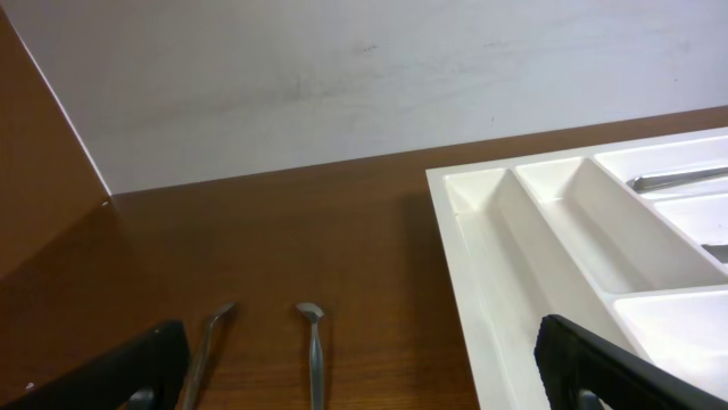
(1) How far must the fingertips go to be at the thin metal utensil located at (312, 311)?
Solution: Distance from the claw tips to the thin metal utensil located at (312, 311) is estimated at 9.8 inches.
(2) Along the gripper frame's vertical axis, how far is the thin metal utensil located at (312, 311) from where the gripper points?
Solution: The up/down offset of the thin metal utensil located at (312, 311) from the tool axis, in gripper coordinates, is 6.3 inches down.
